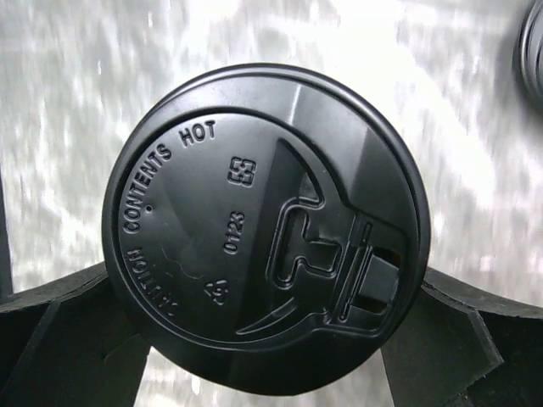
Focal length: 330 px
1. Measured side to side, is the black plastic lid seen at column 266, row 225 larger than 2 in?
yes
